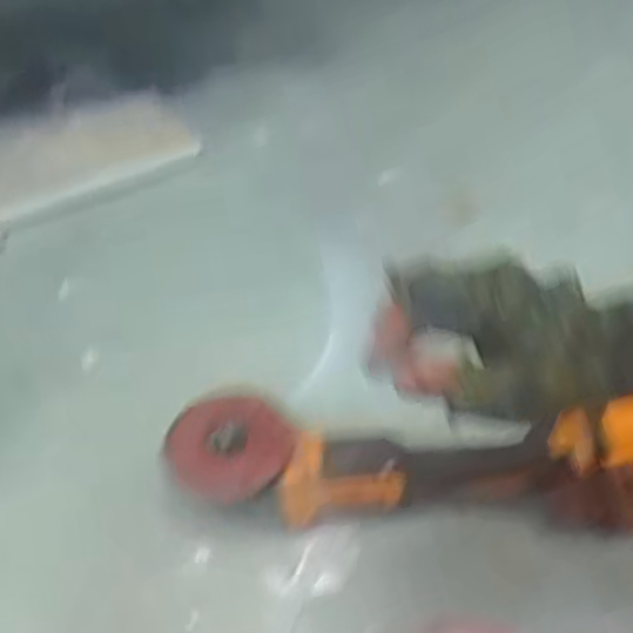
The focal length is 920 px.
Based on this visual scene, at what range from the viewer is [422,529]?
2.470 ft

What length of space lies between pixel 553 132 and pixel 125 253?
819 mm

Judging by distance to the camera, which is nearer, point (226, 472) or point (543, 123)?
point (226, 472)

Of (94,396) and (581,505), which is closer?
(581,505)

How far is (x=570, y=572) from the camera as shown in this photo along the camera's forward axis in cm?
71.8

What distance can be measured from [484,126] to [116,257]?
681 millimetres

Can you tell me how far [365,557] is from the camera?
2.413 feet

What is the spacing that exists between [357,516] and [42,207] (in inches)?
21.18

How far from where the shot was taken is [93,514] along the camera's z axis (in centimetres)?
74.4

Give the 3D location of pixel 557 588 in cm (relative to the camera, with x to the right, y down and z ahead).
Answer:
(19.0, 21.4, 71.0)

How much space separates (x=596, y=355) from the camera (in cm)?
46.3

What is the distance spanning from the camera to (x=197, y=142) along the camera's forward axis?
115.0 centimetres

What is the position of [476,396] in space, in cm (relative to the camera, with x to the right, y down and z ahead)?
(8.2, 4.1, 46.8)

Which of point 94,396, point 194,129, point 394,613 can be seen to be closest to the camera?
point 394,613

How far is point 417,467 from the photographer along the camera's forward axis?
28.26 inches

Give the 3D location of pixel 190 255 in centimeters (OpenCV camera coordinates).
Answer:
(-15.1, -7.3, 112.3)

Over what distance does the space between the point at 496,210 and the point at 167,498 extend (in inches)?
32.10

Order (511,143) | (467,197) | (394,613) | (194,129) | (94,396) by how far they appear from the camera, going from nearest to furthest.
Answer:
(394,613)
(94,396)
(194,129)
(467,197)
(511,143)

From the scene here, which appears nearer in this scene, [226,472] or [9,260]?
[226,472]

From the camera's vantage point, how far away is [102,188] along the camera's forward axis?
43.34 inches

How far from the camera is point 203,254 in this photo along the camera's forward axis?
1.123m

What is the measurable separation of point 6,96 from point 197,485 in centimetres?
67.5

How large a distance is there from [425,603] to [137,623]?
8.71 inches
